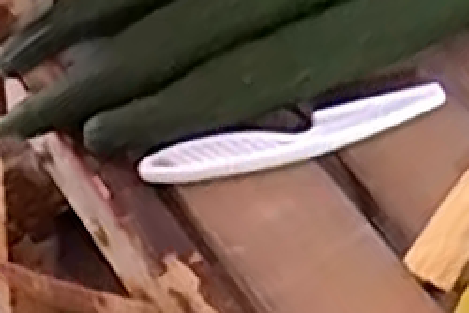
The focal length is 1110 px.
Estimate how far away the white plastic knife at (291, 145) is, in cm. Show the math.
Edge pixels: (140, 176), (446, 101)
Physical size across the line of sight ≈ 13.2 cm
Apparent size = √((446 - 140)² + (176 - 101)²) = 315 px
Distance = focal length · physical size / apparent size = 1110 · 13.2 / 315 = 46.5 cm
